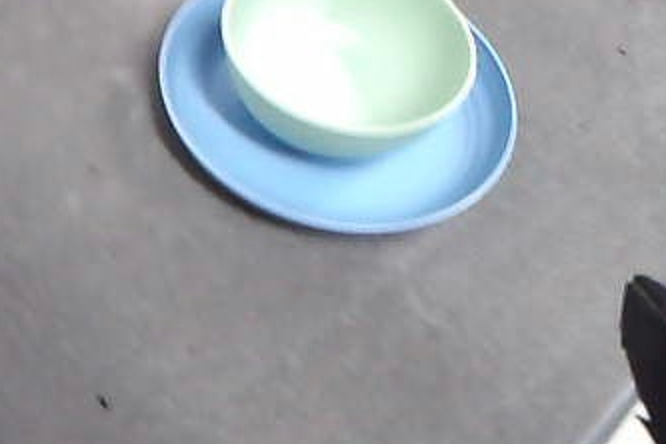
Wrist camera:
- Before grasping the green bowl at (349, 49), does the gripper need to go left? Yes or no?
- no
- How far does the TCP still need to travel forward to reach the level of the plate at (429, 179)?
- 331 mm
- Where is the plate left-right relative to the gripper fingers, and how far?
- 72 mm to the right
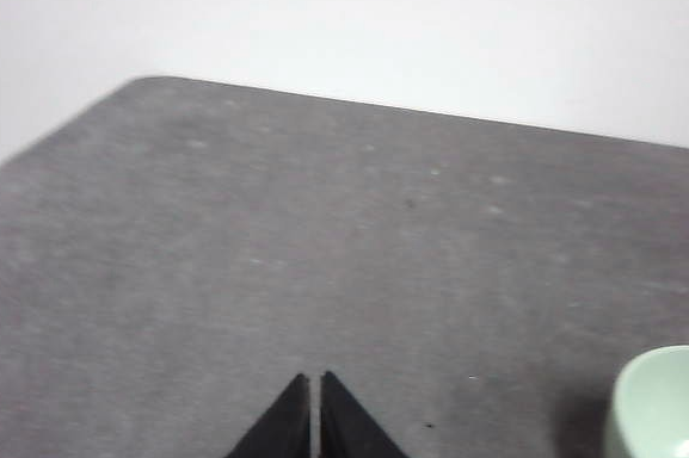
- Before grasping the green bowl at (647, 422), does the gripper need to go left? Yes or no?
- no
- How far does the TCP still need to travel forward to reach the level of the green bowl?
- 102 mm
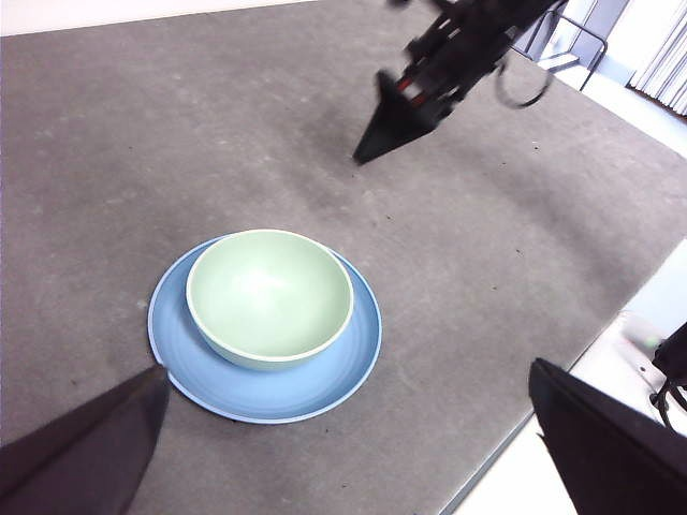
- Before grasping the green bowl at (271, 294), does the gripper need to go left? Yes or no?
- yes
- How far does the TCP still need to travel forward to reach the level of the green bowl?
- 324 mm
